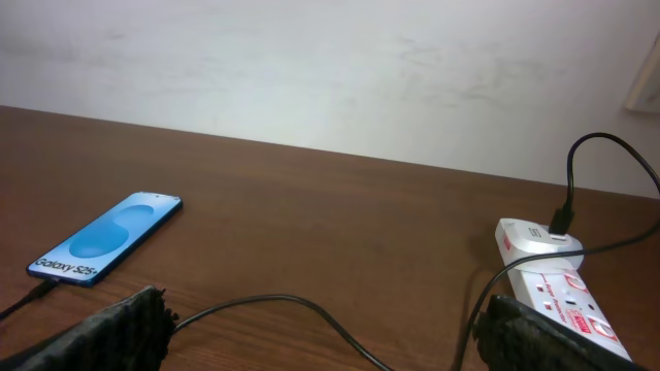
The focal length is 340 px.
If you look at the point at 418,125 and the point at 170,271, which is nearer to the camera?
the point at 170,271

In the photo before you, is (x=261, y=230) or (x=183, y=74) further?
(x=183, y=74)

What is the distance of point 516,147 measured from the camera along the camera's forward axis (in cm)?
57.3

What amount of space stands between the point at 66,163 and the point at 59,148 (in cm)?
7.5

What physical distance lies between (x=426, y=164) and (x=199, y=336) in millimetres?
478

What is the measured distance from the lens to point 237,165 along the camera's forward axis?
1.848 ft

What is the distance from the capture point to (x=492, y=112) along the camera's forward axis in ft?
1.817

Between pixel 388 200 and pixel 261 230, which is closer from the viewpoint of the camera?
pixel 261 230

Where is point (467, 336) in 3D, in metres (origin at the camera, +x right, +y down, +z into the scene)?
(0.124, 0.134, 0.293)

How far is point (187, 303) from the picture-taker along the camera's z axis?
0.997 ft

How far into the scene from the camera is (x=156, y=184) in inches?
19.29

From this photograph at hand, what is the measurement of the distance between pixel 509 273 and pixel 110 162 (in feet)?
1.957

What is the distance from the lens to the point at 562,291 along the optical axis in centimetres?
31.3

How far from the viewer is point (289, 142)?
655 mm

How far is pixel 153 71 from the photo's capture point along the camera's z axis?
64.3 centimetres

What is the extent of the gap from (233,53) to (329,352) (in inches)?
20.50

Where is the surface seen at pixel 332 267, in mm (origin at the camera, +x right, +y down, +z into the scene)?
(6, 89, 360)

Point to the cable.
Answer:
(300, 300)
